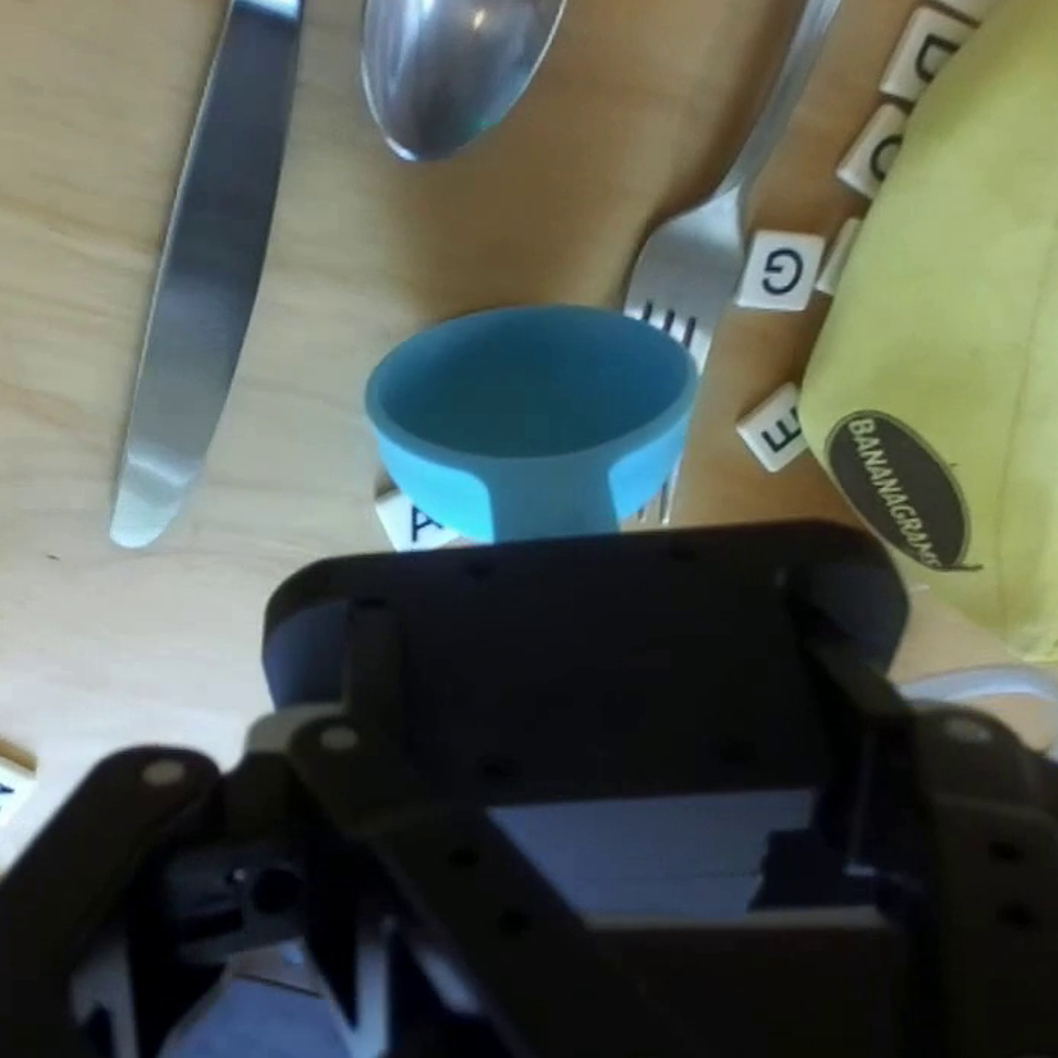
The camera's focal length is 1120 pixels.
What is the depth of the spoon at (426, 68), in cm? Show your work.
True size ~ 3.8 cm
Endpoints: (360, 68), (538, 68)
Size in pixels = 538 - 360 = 178 px
Distance = focal length * true size / size in pixels = 1120 * 3.8 / 178 = 23.9 cm
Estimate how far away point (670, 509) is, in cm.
30.6
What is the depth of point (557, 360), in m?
0.235
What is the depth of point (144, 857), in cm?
10.2
